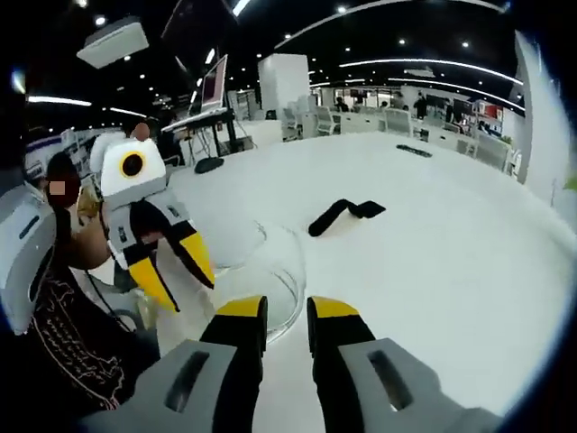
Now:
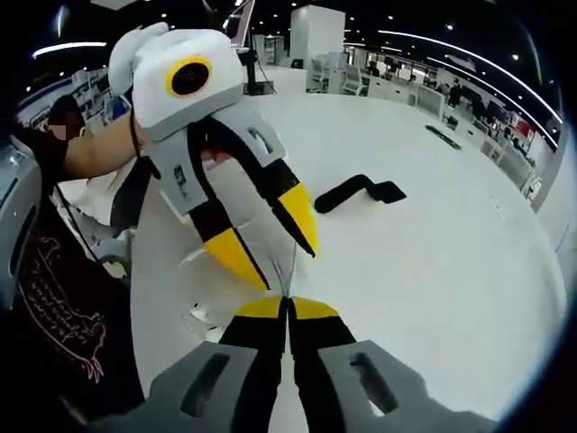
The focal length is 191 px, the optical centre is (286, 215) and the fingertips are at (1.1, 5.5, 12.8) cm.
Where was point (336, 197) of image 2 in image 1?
[325, 221]
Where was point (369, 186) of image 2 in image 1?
[351, 207]
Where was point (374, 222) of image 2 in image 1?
[362, 235]
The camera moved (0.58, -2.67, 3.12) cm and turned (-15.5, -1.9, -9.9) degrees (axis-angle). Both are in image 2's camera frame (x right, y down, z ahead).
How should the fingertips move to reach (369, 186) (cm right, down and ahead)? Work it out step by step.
Match in image 1: (351, 207)
Lens distortion: too large to triangulate
Estimated depth ~ 22.0 cm
Right of the camera ~ 10.2 cm
Down from the camera ~ -3.6 cm
Offset = (right, down, depth) - fingertips = (10.2, -3.6, 22.0) - (1.1, 5.5, 12.8) = (9.1, -9.1, 9.2) cm
Between the fingers? no
